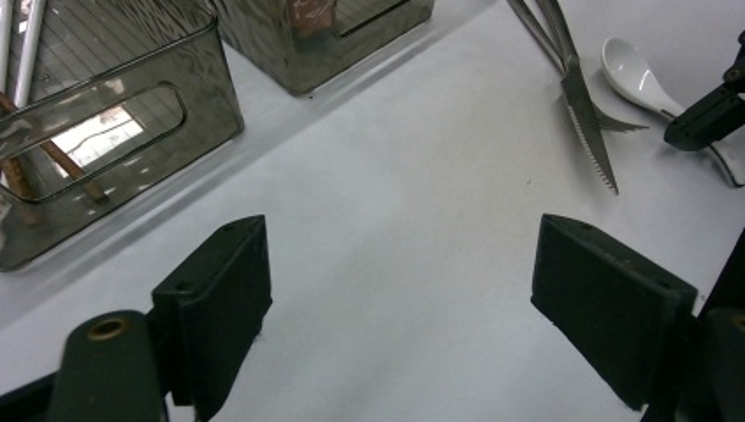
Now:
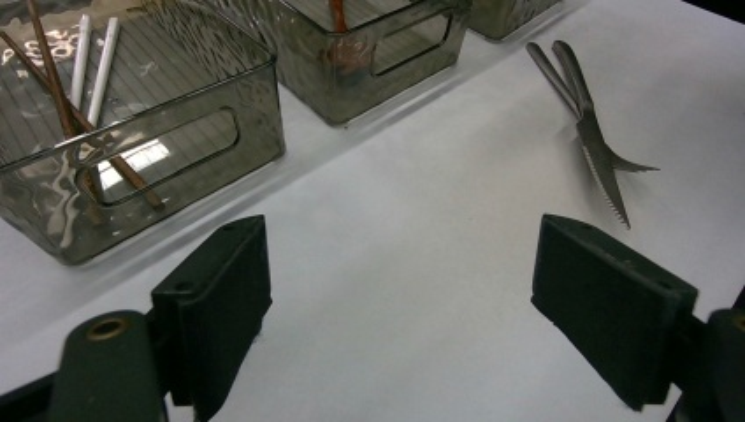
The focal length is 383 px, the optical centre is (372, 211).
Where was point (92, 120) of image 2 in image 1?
[19, 103]
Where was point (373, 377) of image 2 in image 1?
[349, 370]
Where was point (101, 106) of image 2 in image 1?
[30, 85]
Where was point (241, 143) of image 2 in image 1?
[190, 121]
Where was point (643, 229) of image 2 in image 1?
[631, 192]
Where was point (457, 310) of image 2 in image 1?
[438, 292]
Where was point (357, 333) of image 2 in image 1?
[331, 324]
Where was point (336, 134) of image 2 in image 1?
[300, 105]
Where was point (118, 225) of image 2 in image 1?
[57, 223]
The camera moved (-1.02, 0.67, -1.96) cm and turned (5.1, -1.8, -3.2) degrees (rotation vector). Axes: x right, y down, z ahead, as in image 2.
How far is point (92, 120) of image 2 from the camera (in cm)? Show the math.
Match in image 1: (19, 103)
Lens distortion: small
Corrected for the turn = (19, 103) rotated by (-5.1, 1.8, 3.2) degrees = (53, 123)
Shift in x = 53 − 92 = -39 px
Pixels from centre = 53 − 372 = -319 px
Depth = (focal length × move right − pixels from centre × move ahead) ÷ shift = (383 × (-1.02) − (-319) × (-1.96)) ÷ (-39) = (-390.66 − 625.24) ÷ (-39) = -1015.9 ÷ (-39) = 26.0 cm
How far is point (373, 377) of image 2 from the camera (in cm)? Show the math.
Match in image 1: (349, 370)
Lens distortion: small
Corrected for the turn = (349, 370) rotated by (-5.1, 1.8, 3.2) degrees = (350, 410)
Shift in y = 410 − 377 = 33 px
Pixels from centre = 410 − 211 = 199 px
Depth = (focal length × move down − pixels from centre × move ahead) ÷ shift = (383 × 0.67 − 199 × (-1.96)) ÷ 33 = (256.61 − (-390.04)) ÷ 33 = 646.65 ÷ 33 = 19.6 cm
